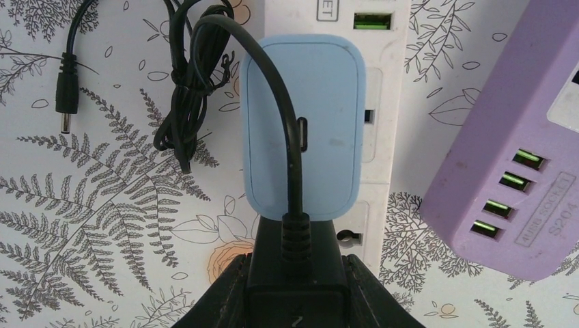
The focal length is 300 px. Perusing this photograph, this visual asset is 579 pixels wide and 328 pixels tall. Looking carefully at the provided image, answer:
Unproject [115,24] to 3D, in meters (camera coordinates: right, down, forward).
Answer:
(-0.077, -0.060, 0.128)

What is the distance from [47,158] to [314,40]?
0.504 ft

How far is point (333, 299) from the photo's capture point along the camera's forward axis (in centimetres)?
6.9

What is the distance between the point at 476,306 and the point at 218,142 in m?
0.168

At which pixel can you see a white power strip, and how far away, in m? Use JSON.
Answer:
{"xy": [377, 184], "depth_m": 0.114}

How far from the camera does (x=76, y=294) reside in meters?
0.168

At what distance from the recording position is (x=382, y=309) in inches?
2.33

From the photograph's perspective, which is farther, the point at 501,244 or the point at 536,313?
the point at 536,313

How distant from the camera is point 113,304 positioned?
6.66 inches

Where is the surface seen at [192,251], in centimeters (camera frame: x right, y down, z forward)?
(-5.3, 4.7, 15.8)

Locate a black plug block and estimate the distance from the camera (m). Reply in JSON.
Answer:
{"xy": [298, 287], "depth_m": 0.070}

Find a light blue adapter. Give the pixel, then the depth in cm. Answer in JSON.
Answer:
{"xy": [328, 102], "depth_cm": 6.4}

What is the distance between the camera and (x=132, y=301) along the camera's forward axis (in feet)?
0.551

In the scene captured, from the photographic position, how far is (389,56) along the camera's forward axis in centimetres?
10.1

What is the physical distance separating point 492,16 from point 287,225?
12.8cm

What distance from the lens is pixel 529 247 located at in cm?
12.0

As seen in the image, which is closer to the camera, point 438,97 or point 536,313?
point 438,97

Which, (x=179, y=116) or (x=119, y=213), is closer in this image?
(x=179, y=116)

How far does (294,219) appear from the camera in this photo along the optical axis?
0.068m

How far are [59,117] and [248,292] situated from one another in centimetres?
13.3
